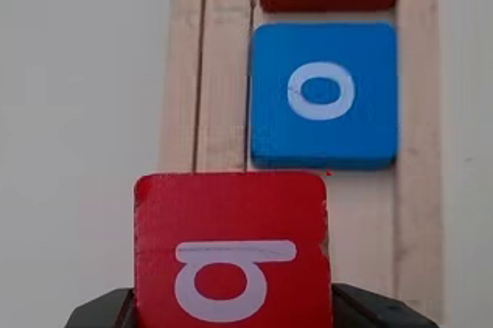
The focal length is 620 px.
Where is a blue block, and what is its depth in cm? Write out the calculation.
Position in the image: (324, 87)
Edge pixels: (251, 96), (397, 96)
Span in the image = 397 - 251 = 146 px
True span ≈ 3.4 cm
Distance from the camera = focal length * true span / span in the image = 620 * 3.4 / 146 = 14.4 cm
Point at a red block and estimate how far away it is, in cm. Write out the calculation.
Position in the image: (230, 243)
Edge pixels: (135, 271), (328, 267)
Span in the image = sqrt((328 - 135)^2 + (271 - 267)^2) = 193 px
True span ≈ 3.1 cm
Distance from the camera = focal length * true span / span in the image = 620 * 3.1 / 193 = 10.0 cm
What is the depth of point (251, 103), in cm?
14.8
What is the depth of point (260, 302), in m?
0.098
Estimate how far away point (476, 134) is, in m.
0.150
